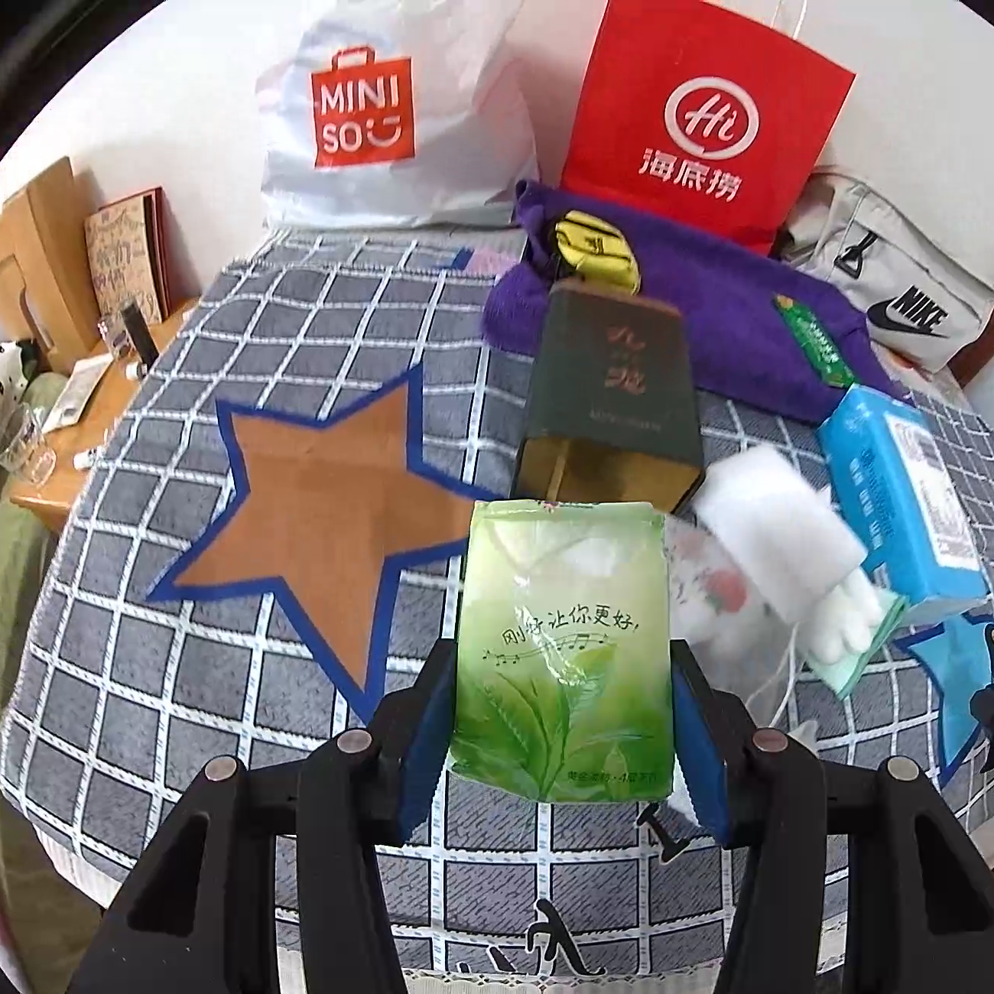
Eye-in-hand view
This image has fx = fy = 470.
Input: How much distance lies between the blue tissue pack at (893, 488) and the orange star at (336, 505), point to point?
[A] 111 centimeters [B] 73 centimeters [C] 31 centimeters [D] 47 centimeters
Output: [C]
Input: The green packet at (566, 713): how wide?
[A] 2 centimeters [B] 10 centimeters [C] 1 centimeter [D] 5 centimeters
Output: [D]
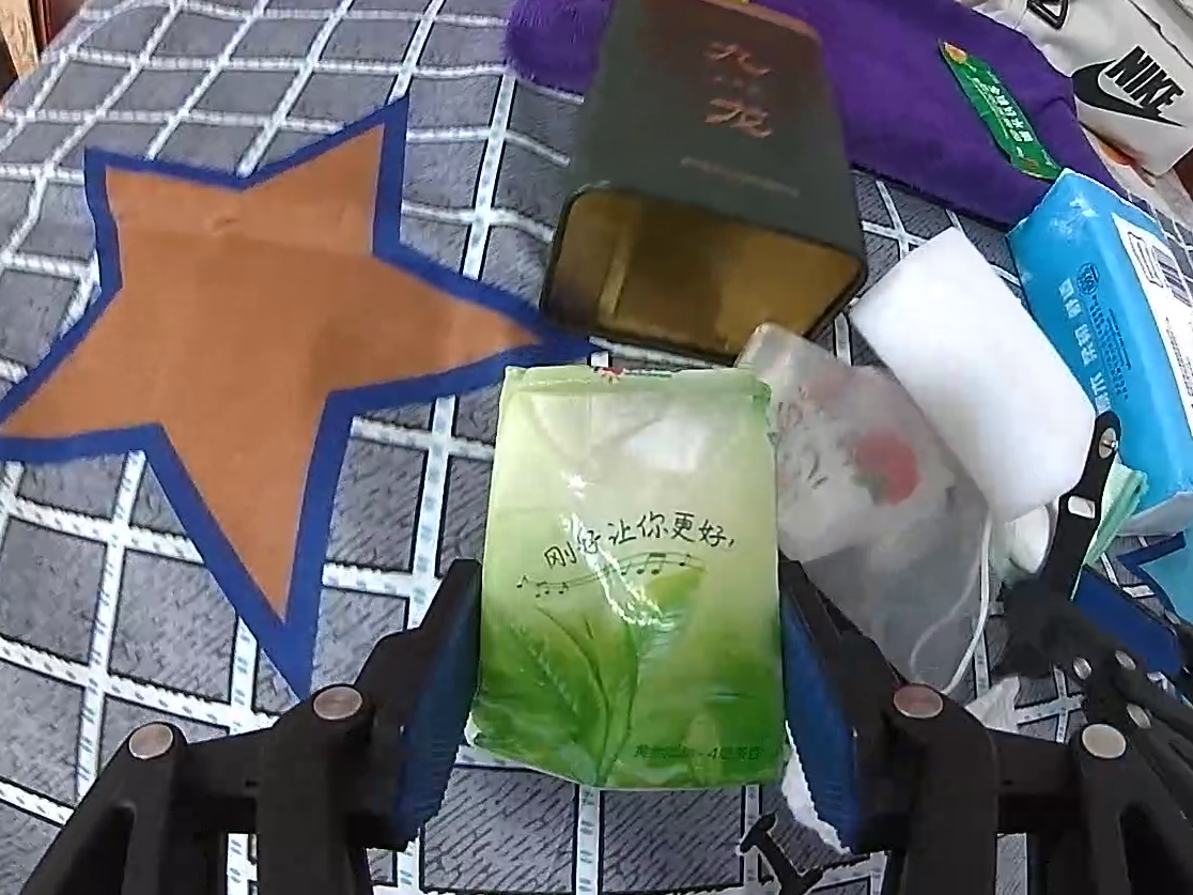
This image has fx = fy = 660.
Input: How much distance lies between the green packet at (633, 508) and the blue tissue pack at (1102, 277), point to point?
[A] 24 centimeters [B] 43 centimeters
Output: [A]
